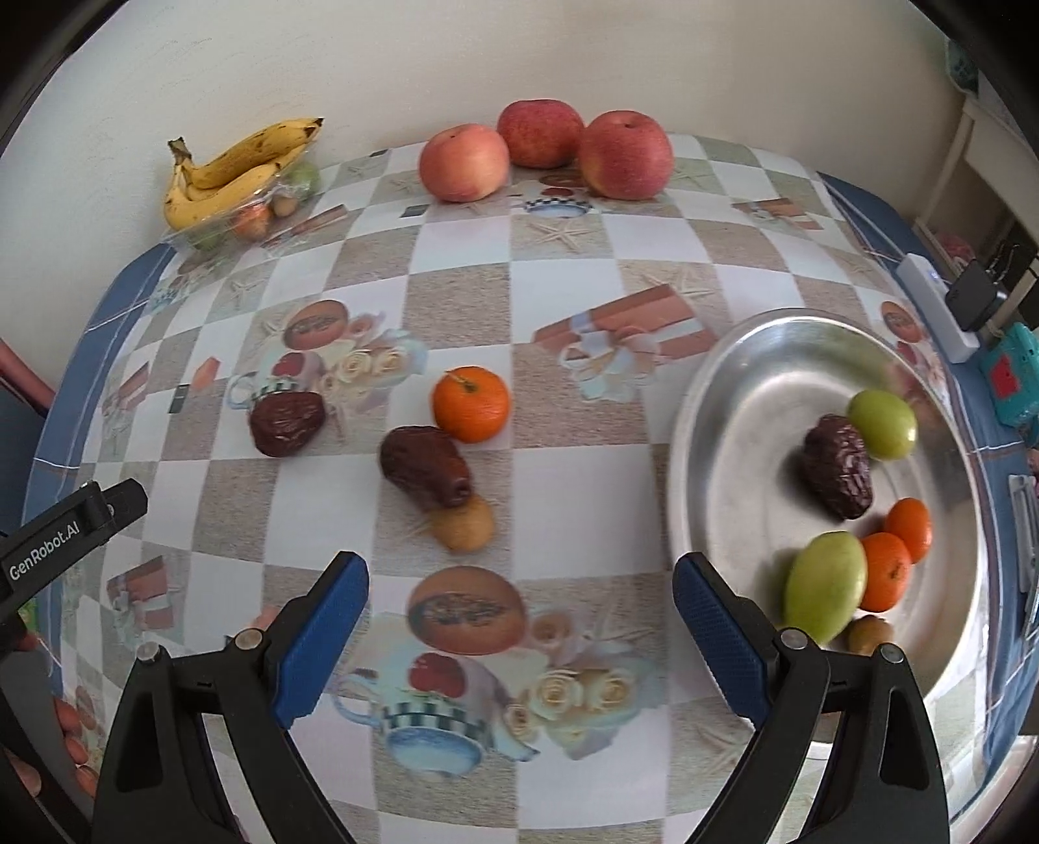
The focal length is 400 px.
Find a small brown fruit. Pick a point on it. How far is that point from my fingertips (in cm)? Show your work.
Where the fingertips would meet: pixel (520, 556), depth: about 12.9 cm
Small brown fruit: pixel (463, 524), depth: about 15.5 cm
Forward = object depth - fingertip depth = 15.5 - 12.9 = 2.6 cm
Right of the fingertips: about -2.3 cm
Down from the fingertips: about -0.5 cm
Total distance = sqrt(forward^2 + right^2 + down^2) = sqrt(2.6^2 + (-2.3)^2 + (-0.5)^2) = 3.5 cm
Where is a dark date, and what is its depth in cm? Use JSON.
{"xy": [836, 466], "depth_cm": 14.3}
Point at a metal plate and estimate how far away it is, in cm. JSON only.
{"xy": [689, 455], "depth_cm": 14.9}
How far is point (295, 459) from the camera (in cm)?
19.6
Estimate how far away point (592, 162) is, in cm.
23.8
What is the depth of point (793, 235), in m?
0.239
